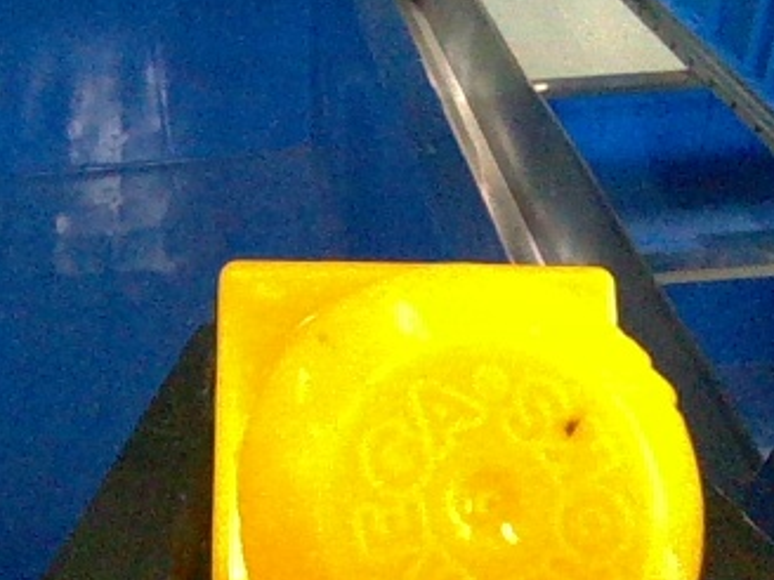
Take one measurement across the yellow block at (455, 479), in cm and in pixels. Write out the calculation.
True span ≈ 3.3 cm
Edge pixels: (218, 479), (699, 479)
Span in the image = 699 - 218 = 481 px
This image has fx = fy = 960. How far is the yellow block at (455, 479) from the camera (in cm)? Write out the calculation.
Distance from the camera = focal length · true span / span in the image = 960 · 3.3 / 481 = 6.6 cm
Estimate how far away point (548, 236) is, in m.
0.56
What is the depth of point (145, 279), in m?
0.51
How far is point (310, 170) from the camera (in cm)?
57.3
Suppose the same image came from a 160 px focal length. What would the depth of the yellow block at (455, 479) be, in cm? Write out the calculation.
Distance from the camera = focal length · true span / span in the image = 160 · 3.3 / 481 = 1.1 cm
